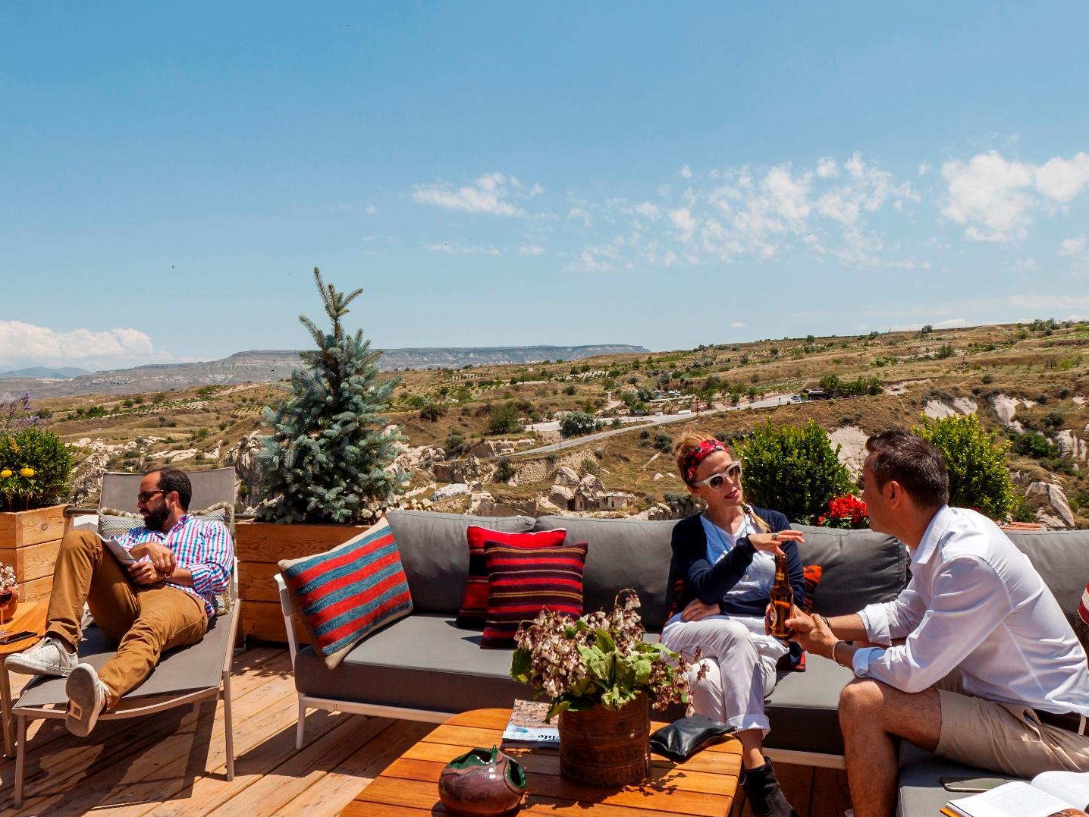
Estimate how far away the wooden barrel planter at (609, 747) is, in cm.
221.7
